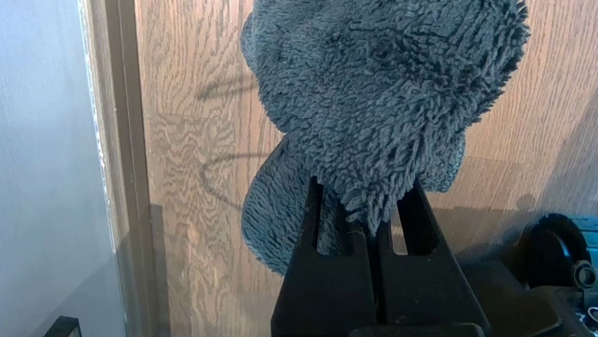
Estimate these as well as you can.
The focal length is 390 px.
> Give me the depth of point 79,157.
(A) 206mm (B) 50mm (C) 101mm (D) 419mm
D
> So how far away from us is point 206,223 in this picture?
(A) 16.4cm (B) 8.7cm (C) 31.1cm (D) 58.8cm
D
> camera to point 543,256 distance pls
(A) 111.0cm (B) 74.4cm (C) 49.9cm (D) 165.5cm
C
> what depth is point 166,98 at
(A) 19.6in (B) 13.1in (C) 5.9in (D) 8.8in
A
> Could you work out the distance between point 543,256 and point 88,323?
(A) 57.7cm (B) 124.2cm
A
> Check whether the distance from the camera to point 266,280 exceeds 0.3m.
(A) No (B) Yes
B
